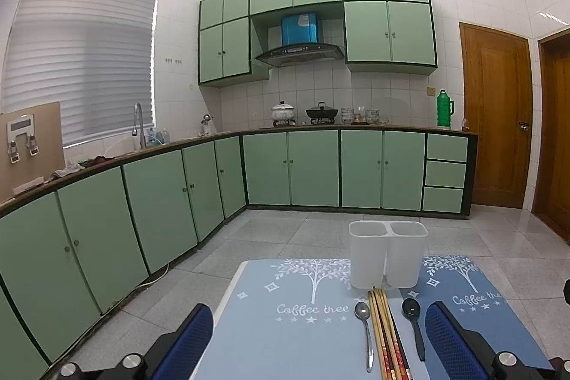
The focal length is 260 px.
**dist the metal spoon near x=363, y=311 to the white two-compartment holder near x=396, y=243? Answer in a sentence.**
The distance from the metal spoon near x=363, y=311 to the white two-compartment holder near x=396, y=243 is 0.139 meters.

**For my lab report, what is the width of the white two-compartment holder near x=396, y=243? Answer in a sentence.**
The white two-compartment holder near x=396, y=243 is roughly 0.145 meters across.

